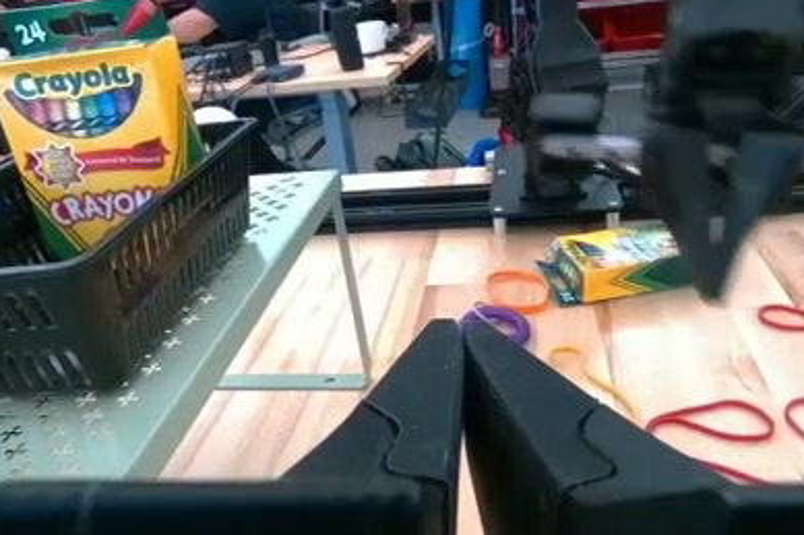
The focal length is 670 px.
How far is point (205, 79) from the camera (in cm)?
192.9
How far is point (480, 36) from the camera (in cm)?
344.7
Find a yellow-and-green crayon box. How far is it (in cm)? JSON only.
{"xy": [94, 108], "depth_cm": 26.7}
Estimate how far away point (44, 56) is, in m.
0.262
